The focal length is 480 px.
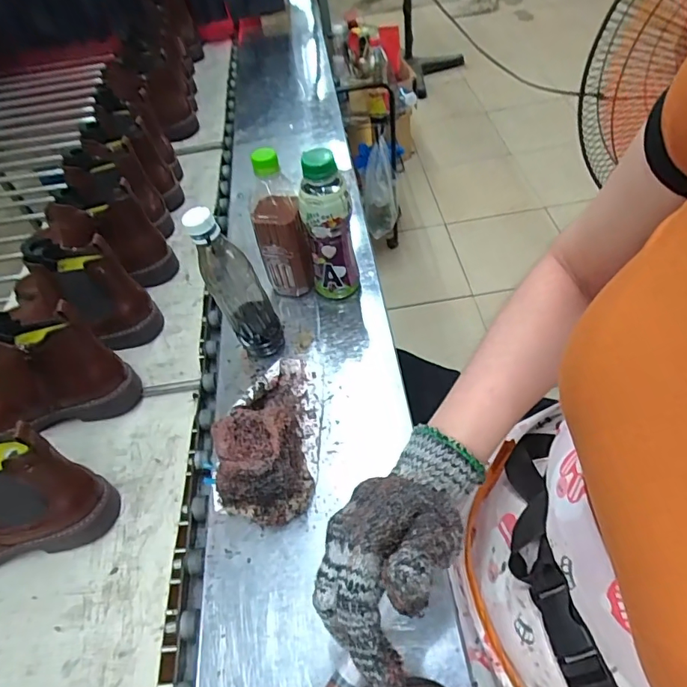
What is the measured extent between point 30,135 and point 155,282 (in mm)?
812

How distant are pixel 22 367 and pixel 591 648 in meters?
0.584

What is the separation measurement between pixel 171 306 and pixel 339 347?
291 millimetres

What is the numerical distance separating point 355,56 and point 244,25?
0.323m

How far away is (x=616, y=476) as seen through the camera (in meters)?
0.199

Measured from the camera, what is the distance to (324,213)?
552 millimetres

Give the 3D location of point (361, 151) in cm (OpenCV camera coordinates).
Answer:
(5.9, -64.0, 158.8)

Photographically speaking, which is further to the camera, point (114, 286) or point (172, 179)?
point (172, 179)

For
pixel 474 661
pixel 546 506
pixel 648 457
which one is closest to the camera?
pixel 648 457

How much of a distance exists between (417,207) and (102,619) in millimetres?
1693

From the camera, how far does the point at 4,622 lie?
48.0 centimetres

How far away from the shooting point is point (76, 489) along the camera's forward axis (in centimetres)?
48.1

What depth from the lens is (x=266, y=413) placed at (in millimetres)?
458

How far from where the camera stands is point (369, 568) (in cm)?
28.1

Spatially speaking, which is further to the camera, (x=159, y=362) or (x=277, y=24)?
(x=277, y=24)

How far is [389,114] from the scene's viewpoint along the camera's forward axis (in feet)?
4.796

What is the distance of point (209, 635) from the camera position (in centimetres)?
42.7

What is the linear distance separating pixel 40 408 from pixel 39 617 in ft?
0.764

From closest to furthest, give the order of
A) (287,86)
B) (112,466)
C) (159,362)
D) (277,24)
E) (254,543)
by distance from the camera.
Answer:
(254,543)
(112,466)
(159,362)
(287,86)
(277,24)

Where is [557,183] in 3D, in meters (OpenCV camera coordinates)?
(0.840, -0.626, 1.864)

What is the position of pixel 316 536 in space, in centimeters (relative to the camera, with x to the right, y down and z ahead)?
(-2.6, 19.2, 47.3)

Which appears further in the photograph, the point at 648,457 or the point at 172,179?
the point at 172,179

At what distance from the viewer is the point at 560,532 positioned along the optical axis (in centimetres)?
29.9
